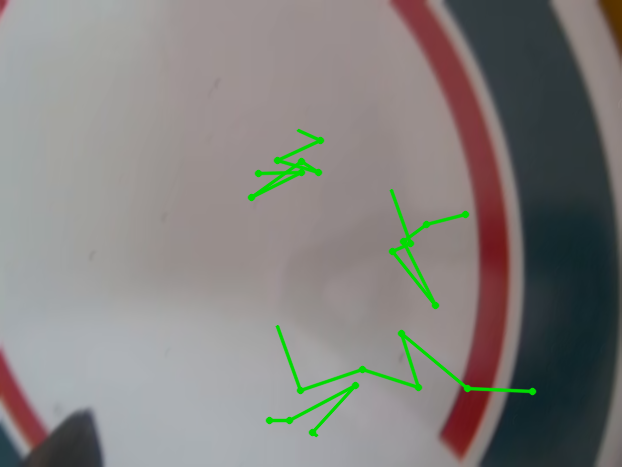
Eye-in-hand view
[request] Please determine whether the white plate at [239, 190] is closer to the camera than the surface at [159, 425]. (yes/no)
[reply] Yes.
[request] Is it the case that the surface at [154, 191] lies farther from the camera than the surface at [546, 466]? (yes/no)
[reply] Yes.
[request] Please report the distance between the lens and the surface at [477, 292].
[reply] ~10.3 cm.
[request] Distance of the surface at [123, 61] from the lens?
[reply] ~12.3 cm.
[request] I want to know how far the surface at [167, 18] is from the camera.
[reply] ~11.6 cm.
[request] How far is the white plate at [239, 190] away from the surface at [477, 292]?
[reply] ~4.9 cm.
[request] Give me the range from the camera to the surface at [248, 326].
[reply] ~12.7 cm.
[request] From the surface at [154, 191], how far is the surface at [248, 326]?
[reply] ~3.3 cm.
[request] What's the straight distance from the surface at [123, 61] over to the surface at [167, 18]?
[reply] ~1.4 cm.
